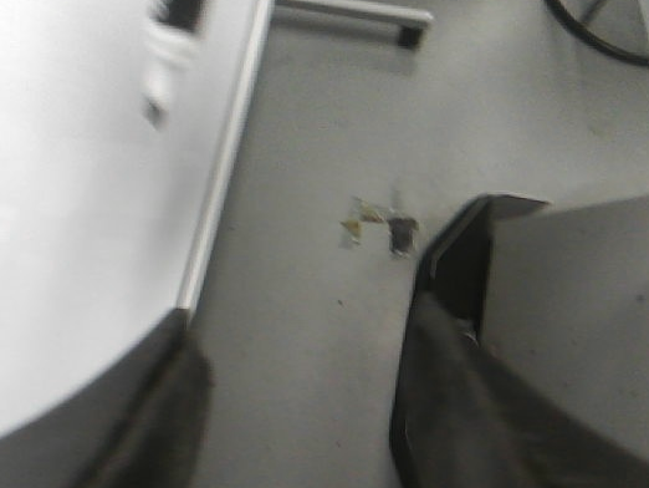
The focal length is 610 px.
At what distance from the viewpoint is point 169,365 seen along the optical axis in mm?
107

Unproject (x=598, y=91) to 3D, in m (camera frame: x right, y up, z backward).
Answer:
(0.515, 0.287, -1.154)

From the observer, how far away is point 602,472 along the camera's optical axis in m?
0.073

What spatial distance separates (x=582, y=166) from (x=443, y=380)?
1.119 meters

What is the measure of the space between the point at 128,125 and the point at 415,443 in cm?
30.9

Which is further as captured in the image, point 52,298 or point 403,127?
point 403,127

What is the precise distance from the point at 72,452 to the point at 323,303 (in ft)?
3.269

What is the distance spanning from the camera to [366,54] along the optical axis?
3.899ft

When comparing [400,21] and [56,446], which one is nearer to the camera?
[56,446]

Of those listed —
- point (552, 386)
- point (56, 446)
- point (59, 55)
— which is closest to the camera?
point (56, 446)

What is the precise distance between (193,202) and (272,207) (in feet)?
2.290

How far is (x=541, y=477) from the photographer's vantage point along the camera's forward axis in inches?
2.83

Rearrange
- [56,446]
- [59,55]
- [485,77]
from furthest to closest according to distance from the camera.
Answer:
1. [485,77]
2. [59,55]
3. [56,446]

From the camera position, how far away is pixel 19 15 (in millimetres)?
309

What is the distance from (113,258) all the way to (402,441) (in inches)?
29.32

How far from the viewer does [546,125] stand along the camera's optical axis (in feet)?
3.750

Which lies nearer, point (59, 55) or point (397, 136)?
point (59, 55)

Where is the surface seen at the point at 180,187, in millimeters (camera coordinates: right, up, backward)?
(-97, 38, -407)

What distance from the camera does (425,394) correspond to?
0.113 m

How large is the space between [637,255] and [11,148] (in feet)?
1.731

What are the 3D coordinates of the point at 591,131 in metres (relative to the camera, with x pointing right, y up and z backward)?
(0.492, 0.209, -1.137)

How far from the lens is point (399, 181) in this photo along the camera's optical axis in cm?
112.3

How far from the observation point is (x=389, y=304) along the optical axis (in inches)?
41.91
